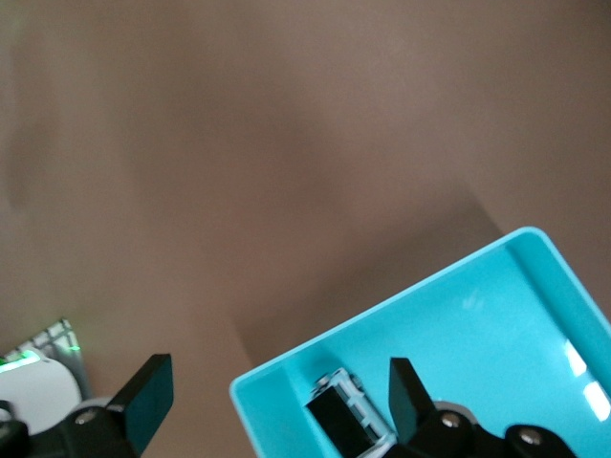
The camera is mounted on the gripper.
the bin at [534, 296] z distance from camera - 36.9 cm
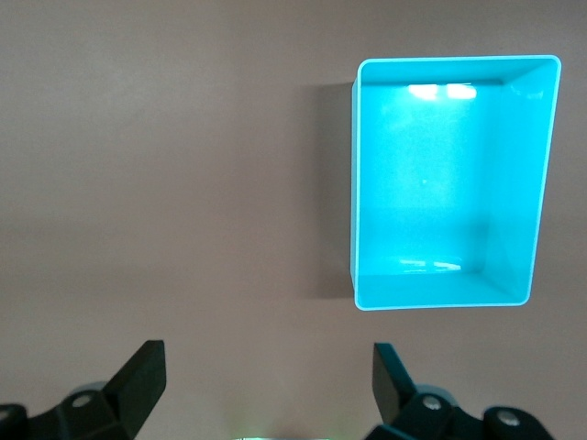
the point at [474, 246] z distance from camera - 57.1 cm
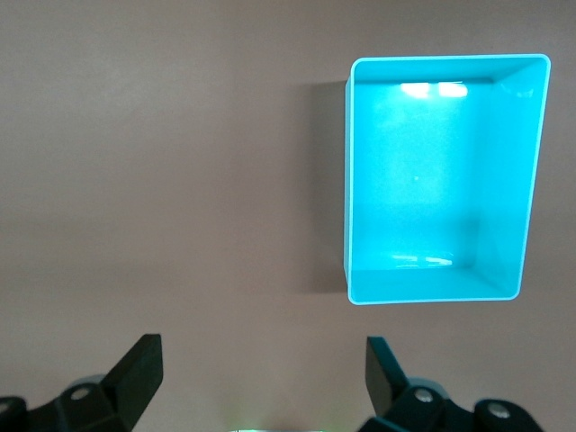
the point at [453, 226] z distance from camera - 56.5 cm
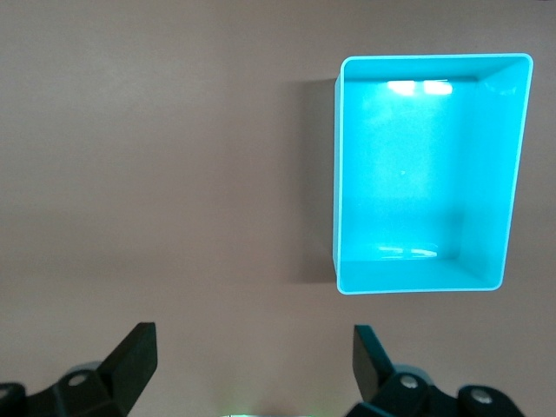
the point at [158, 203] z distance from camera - 55.6 cm
